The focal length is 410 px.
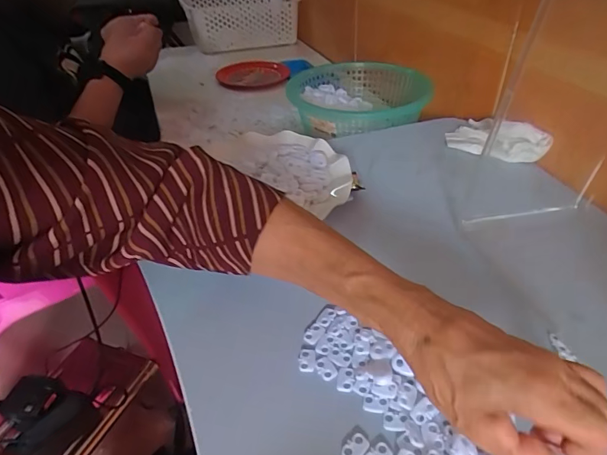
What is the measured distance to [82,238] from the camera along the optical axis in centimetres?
27.3

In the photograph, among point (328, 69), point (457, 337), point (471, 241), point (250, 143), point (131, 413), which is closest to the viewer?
point (457, 337)

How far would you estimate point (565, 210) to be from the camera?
418 mm

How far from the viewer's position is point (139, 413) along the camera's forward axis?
1040 mm

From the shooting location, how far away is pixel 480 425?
0.702 ft

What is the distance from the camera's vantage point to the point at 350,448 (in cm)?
26.2

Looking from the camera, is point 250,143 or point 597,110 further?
point 250,143

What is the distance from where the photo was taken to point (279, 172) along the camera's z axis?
1.513ft

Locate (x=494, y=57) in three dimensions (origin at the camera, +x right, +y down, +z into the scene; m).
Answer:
(0.263, -0.234, 0.538)

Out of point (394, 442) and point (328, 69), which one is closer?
point (394, 442)

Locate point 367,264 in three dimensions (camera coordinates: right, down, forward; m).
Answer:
(0.043, 0.025, 0.271)

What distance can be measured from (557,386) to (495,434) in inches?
1.64

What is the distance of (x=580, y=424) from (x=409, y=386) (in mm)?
112

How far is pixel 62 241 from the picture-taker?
261 millimetres

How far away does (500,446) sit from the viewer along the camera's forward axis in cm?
21.0

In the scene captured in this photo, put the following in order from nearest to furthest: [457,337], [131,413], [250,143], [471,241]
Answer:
[457,337] → [471,241] → [250,143] → [131,413]

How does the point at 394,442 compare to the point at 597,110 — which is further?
the point at 597,110

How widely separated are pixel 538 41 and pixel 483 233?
18.3 centimetres

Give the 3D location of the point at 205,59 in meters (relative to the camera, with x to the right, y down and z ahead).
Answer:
(-0.266, -0.463, 1.157)

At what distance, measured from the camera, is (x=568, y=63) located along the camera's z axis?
373mm

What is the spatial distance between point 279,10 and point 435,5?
2.167 feet

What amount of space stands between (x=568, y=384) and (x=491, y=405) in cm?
4.4

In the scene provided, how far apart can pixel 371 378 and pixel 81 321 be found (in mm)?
1252
